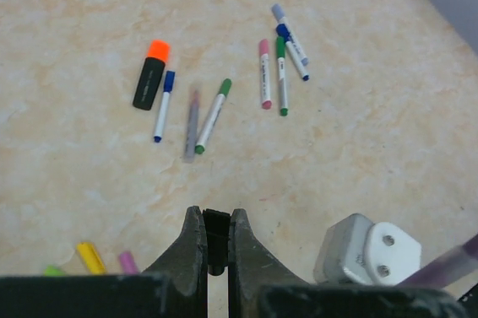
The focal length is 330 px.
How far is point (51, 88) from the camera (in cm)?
40.2
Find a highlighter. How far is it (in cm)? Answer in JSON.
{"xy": [156, 60], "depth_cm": 43.2}
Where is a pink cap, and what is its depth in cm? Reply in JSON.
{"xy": [263, 45], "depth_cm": 50.2}
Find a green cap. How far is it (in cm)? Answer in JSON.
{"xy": [279, 44], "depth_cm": 50.8}
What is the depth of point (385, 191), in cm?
45.3
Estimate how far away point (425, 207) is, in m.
0.457
